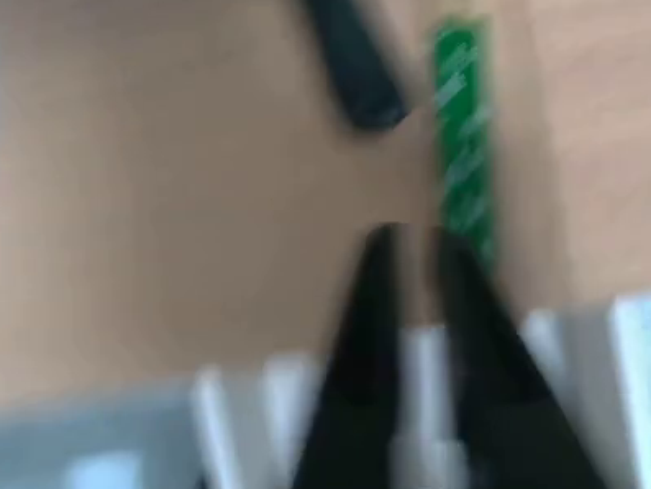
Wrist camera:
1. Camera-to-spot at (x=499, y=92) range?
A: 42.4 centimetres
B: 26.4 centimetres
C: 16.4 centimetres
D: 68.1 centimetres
C
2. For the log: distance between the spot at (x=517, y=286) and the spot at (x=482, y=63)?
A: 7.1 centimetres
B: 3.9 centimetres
A
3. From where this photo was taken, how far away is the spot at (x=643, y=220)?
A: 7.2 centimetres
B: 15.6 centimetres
B
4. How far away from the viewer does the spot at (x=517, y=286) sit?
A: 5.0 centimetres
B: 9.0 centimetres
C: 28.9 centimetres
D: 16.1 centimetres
D
